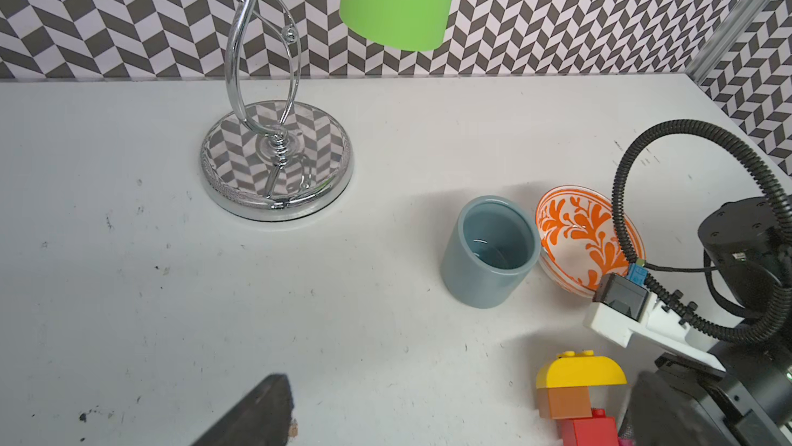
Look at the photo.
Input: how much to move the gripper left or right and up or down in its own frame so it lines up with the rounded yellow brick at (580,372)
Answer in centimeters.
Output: 11.1 to the right, then 17.7 down
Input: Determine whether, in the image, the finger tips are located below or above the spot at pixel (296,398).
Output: above
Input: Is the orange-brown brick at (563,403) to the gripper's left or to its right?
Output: right
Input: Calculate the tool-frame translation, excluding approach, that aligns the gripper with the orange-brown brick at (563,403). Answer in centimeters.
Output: 9.4 to the right, then 18.7 down
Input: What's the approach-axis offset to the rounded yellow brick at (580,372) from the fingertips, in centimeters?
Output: 13.4
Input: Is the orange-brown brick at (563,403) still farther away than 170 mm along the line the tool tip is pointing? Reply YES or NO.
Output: NO
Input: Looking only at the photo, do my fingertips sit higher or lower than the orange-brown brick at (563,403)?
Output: higher
